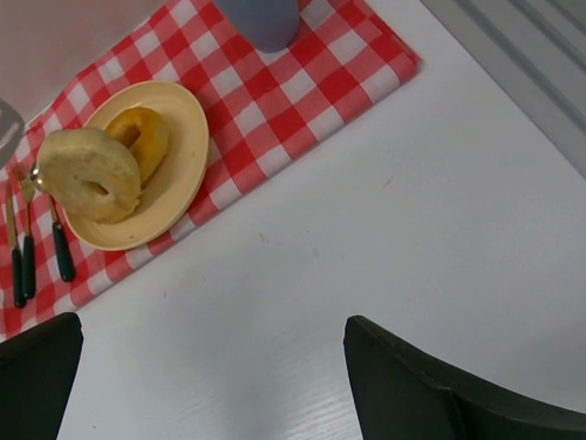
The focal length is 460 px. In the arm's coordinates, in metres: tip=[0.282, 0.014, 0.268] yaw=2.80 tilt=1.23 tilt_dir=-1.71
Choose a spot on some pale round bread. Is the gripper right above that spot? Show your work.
Pale round bread: pixel (92, 173)
Where the gripper would land: (378, 376)
Gap right in the image ≈ -0.241 m
Gap up in the image ≈ 0.197 m
Image right, in the arm's axes = (cos(yaw), sin(yaw)) = (cos(2.80), sin(2.80)) = (-0.942, 0.335)
Image up, in the arm's axes = (-sin(yaw), cos(yaw)) = (-0.335, -0.942)
Move = gap right × image right + gap up × image up = -0.241 × (-0.942, 0.335) + 0.197 × (-0.335, -0.942) = (0.161, -0.266) m
Target = tip + move = (0.282, 0.014) + (0.161, -0.266) = (0.443, -0.252) m
Distance to move = √(0.161² + (-0.266)²) = 0.311 m
Lined up (within 0.02 m)? 0.311 ≥ 0.02, so no
